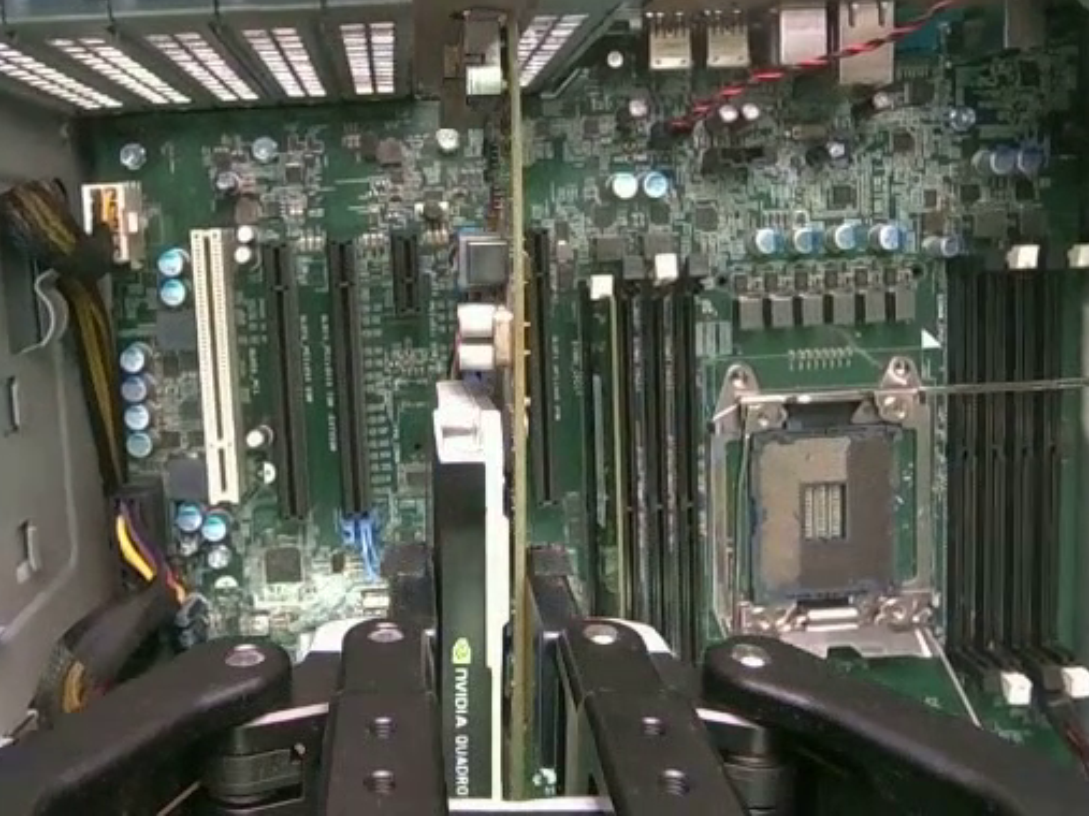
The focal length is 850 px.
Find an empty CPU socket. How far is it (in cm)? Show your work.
Pixel: (830, 505)
Opposite edges: (825, 430), (825, 598)
Size in pixels = 598 - 430 = 168 px
True size: about 5.8 cm
Distance from the camera = focal length * true size / size in pixels = 850 * 5.8 / 168 = 29.3 cm
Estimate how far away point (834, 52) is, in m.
0.226
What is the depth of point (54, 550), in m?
0.239
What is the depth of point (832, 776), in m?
0.090
